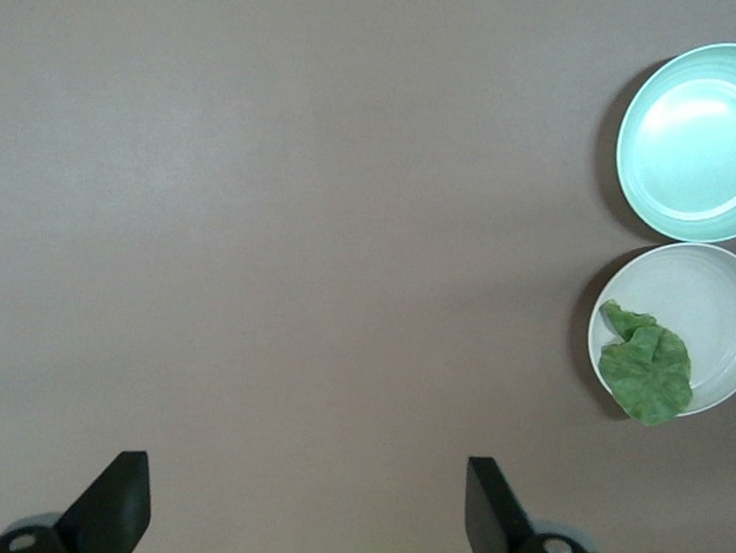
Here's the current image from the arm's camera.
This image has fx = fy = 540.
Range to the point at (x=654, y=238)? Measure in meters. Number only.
0.606
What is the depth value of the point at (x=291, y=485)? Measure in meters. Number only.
0.645
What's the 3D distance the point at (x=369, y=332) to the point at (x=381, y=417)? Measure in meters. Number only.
0.105
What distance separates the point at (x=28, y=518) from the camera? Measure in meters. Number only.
0.643
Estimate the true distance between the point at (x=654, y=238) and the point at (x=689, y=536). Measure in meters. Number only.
0.377
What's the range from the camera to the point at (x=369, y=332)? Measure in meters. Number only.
0.613
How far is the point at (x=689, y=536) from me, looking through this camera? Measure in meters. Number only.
0.676
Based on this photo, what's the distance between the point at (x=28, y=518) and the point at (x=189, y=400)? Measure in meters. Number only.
0.264
